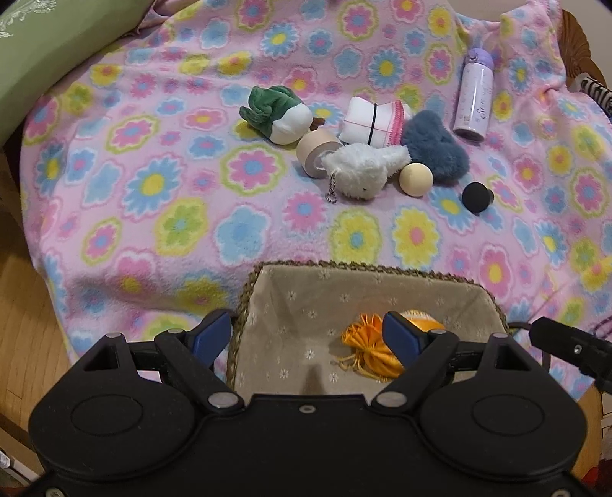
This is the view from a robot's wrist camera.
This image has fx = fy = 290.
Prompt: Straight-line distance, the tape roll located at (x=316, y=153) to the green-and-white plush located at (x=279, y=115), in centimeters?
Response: Approximately 6.8 cm.

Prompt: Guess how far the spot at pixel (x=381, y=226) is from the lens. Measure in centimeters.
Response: Approximately 26.6 cm.

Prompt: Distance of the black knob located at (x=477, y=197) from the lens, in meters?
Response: Approximately 0.305 m.

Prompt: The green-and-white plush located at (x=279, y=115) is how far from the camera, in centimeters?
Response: Approximately 29.0 cm.

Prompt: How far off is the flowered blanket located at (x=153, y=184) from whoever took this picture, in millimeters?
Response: Approximately 255 mm.

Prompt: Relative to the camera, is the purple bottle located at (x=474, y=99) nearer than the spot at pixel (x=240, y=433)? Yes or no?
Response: No.

